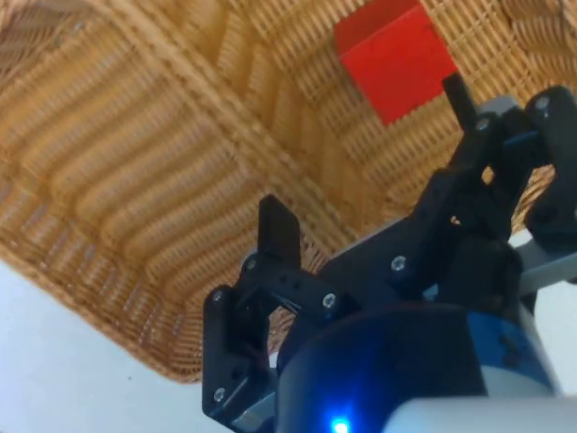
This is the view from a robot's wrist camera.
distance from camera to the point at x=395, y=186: 42.0 cm
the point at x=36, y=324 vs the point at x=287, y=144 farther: the point at x=36, y=324
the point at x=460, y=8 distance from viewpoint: 35.2 cm
